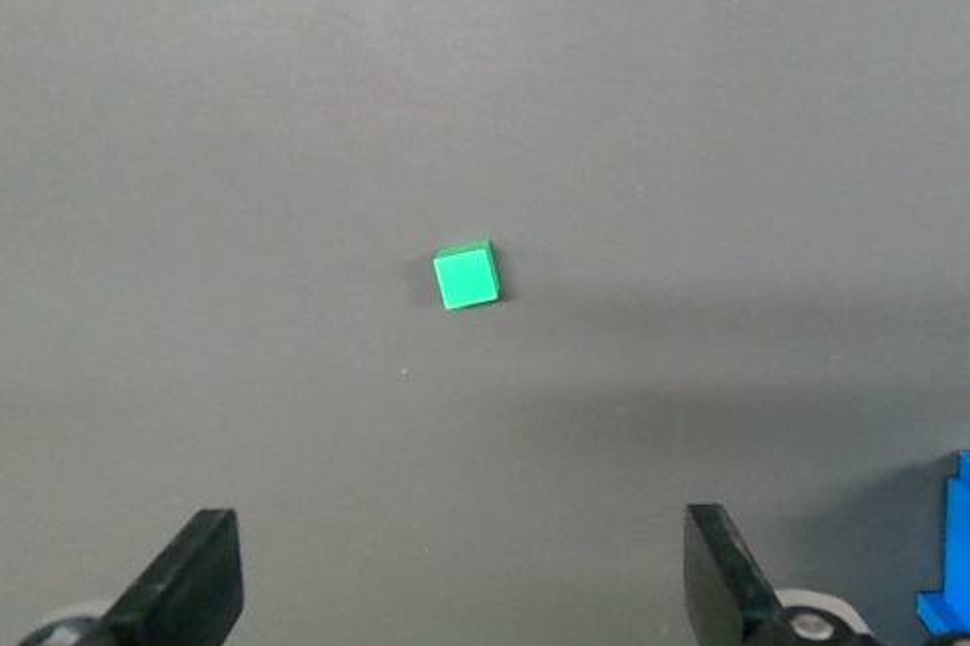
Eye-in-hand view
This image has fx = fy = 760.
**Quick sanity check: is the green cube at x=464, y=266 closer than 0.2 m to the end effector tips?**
no

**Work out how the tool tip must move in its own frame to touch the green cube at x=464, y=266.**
left by 0.022 m; up by 0.034 m; forward by 0.345 m

